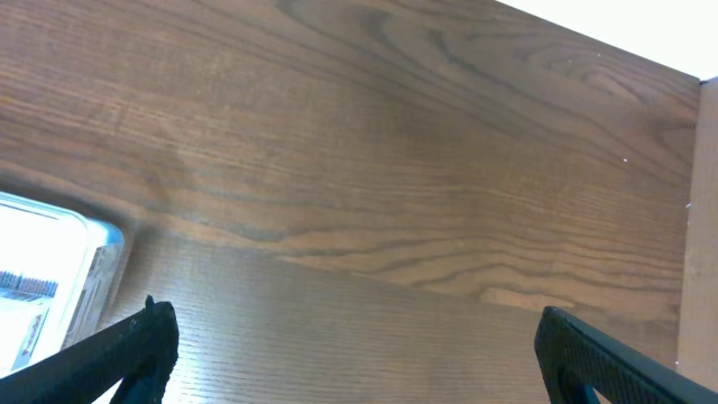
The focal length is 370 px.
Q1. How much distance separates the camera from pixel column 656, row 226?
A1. 458 mm.

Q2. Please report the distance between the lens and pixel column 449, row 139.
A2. 405 mm.

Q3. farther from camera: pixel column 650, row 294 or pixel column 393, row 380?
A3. Pixel column 650, row 294.

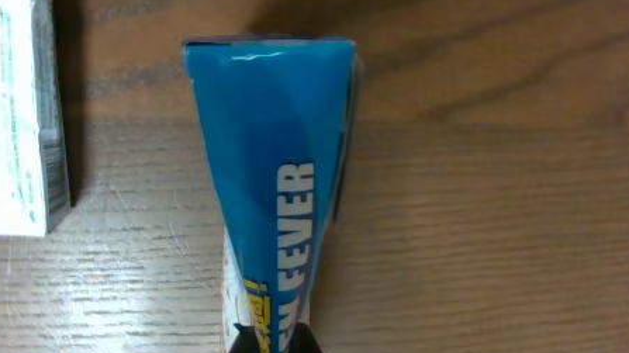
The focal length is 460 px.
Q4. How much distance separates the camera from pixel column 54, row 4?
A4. 151 mm.

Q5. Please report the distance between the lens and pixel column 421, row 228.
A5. 186 mm.

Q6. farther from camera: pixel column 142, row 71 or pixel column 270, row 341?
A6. Pixel column 142, row 71.

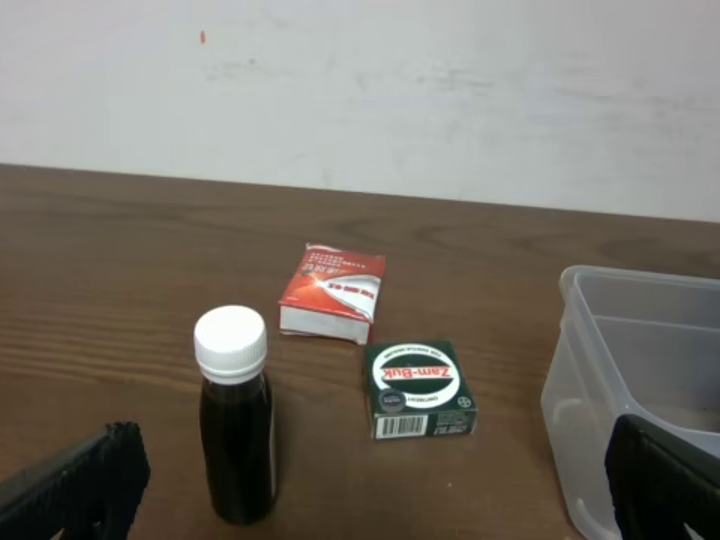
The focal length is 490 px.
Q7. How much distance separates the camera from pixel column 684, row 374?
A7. 314 mm.

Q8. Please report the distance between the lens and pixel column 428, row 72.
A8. 539 mm.

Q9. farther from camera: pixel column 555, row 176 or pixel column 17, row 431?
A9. Pixel column 555, row 176.

